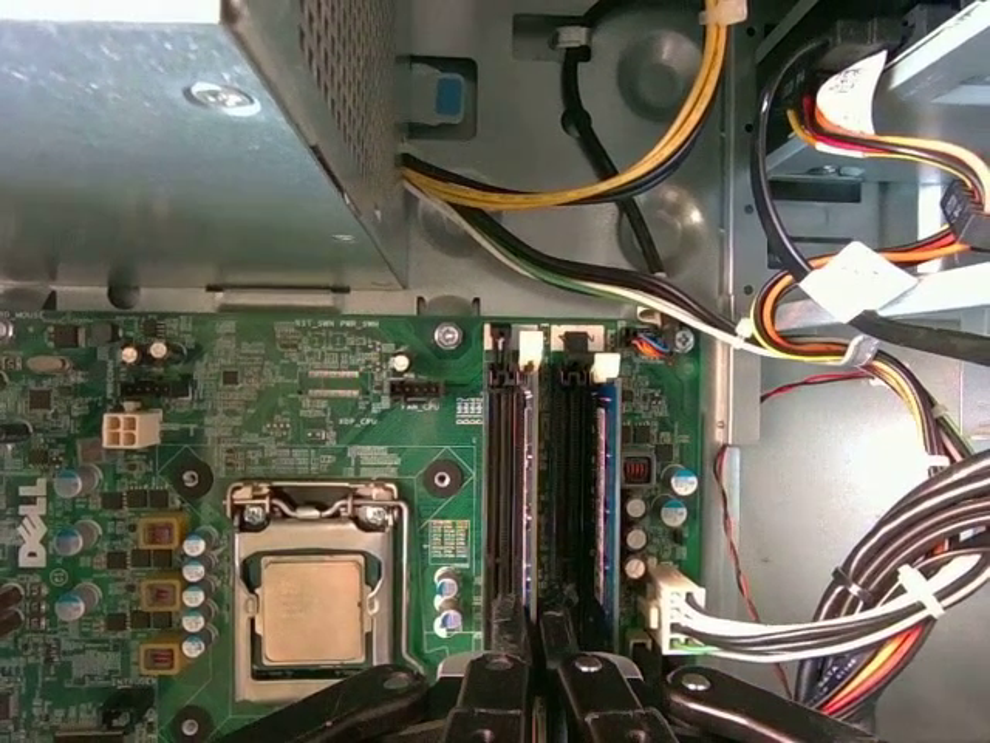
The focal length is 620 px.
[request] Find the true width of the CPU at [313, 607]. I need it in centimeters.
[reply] 3.1 cm
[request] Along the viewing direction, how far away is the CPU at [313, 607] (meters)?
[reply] 0.181 m
